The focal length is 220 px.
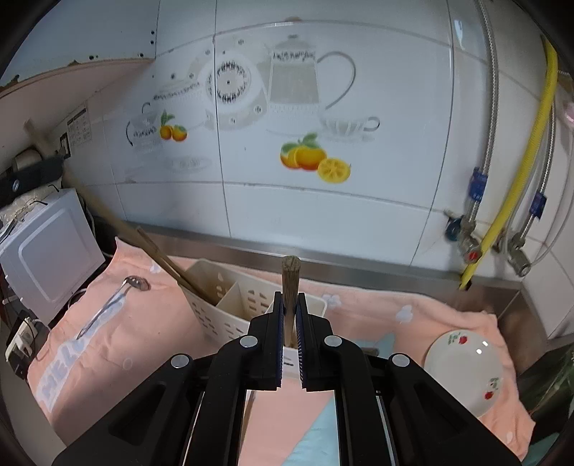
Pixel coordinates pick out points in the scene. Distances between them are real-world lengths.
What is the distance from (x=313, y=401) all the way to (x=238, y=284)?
212 mm

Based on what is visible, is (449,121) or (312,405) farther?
(312,405)

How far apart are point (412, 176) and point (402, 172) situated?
0.016 metres

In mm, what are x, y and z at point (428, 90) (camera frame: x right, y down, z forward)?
(180, -194, 185)

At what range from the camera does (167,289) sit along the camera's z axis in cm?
43.8

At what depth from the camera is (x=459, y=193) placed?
0.246 meters

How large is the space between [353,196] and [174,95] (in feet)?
1.091

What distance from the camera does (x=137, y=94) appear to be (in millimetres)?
271

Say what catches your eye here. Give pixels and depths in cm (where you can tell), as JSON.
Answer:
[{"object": "white appliance", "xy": [47, 244]}, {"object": "metal ladle", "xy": [139, 284], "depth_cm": 42.0}, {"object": "yellow hose", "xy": [517, 179]}, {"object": "small flowered saucer", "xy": [462, 362]}, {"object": "caddy", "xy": [222, 305]}, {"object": "towel", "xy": [430, 318], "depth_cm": 33.5}]

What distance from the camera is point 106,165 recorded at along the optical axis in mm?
387

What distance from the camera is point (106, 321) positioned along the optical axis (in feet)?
1.100

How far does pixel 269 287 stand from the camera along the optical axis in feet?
0.929

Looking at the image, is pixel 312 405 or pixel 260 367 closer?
pixel 260 367

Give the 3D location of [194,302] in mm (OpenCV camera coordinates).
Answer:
(-125, 79, 275)

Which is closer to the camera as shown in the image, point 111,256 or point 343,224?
point 343,224

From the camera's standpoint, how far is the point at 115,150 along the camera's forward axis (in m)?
0.356

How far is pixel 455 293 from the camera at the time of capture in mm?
314

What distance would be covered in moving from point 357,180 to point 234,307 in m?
0.252
